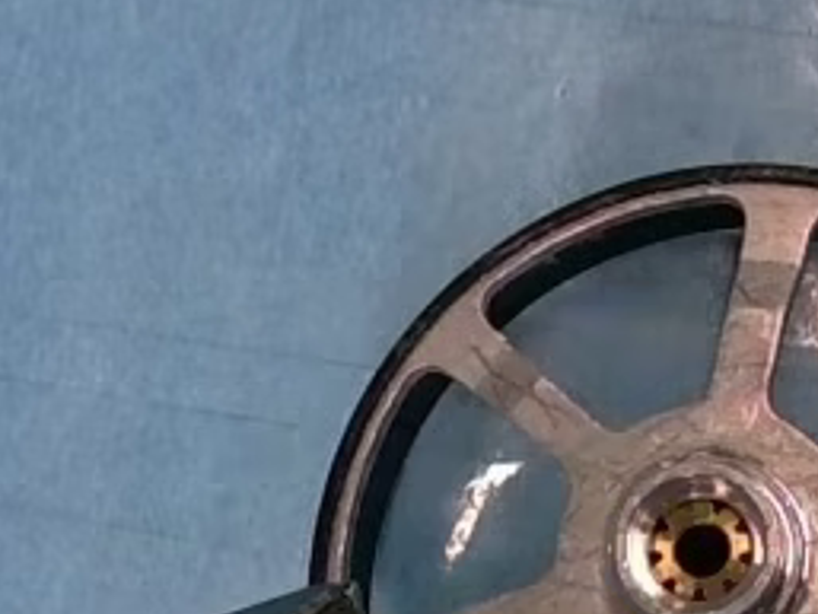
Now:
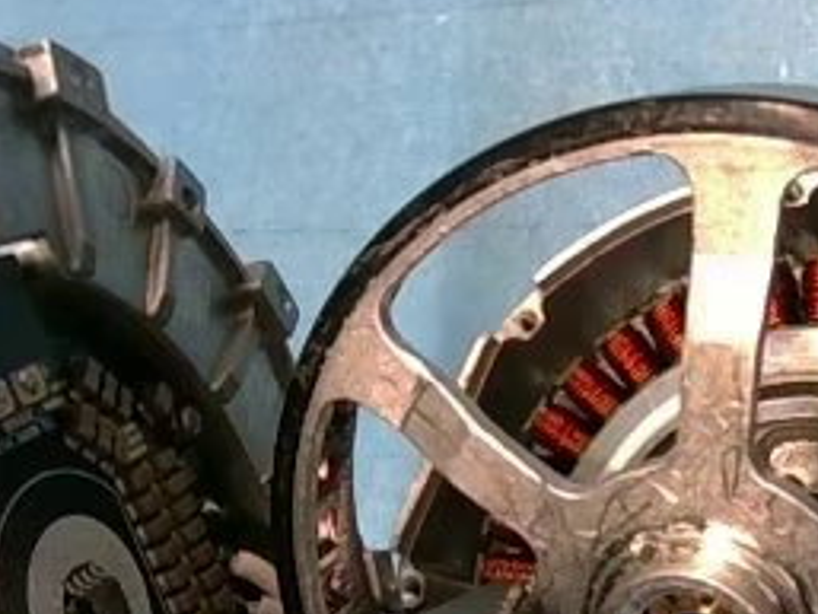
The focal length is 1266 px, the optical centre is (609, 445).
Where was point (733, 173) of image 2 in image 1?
moved
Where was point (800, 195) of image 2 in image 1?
moved
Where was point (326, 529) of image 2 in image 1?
moved
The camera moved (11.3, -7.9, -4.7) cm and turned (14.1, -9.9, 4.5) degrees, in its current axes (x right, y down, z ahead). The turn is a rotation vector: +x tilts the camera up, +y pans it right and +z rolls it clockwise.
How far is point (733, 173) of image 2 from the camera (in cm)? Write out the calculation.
Same point in image 1: it moved, so can't triangulate
Depth by eye ≈ 9.2 cm
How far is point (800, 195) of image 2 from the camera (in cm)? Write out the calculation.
Same point in image 1: it moved, so can't triangulate
Depth by eye ≈ 9.8 cm
